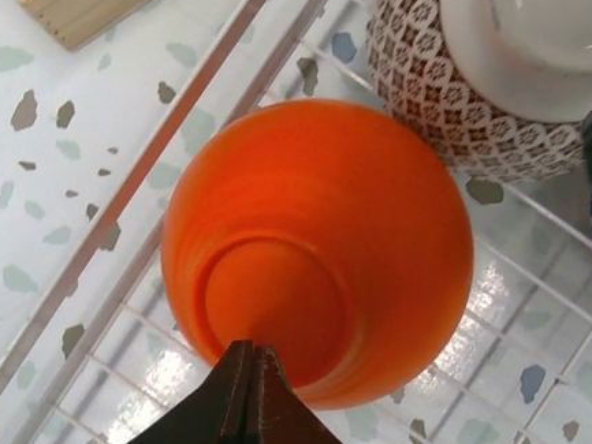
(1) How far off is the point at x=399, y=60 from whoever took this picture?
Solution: About 19.0 cm.
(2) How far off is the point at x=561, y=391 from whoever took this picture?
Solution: About 25.6 cm.
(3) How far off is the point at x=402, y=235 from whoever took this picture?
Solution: About 15.4 cm.
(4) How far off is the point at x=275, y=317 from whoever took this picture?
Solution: About 14.2 cm.
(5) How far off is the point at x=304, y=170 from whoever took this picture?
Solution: About 15.3 cm.
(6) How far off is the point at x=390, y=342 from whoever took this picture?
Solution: About 15.5 cm.
